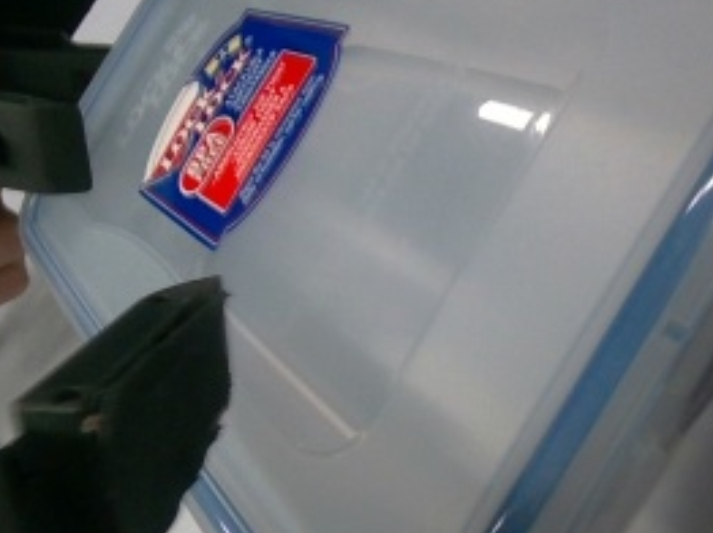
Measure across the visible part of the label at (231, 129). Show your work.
Real size: about 5.3 cm
Edges: (176, 220), (298, 20)
Size in the image = sqrt((298 - 176)^2 + (220 - 20)^2) = 234 px
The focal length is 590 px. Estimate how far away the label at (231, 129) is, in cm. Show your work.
Depth = focal length * real size / size in the image = 590 * 5.3 / 234 = 13.4 cm
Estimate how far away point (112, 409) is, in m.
0.06
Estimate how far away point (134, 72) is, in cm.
17.6
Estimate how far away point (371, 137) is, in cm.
10.8
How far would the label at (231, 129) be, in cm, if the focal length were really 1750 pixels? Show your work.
Depth = focal length * real size / size in the image = 1750 * 5.3 / 234 = 39.6 cm
